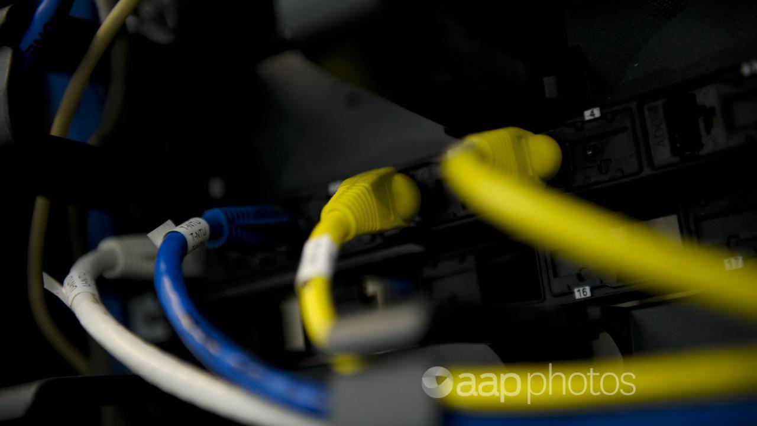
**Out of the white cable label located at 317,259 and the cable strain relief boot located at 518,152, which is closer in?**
white cable label

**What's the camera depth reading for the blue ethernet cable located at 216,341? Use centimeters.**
22.8

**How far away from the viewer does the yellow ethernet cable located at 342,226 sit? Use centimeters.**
23.6

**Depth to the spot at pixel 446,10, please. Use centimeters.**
23.8

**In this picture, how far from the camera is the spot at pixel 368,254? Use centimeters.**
30.4

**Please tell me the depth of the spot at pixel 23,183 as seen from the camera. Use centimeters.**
28.6

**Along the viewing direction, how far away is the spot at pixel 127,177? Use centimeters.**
32.2

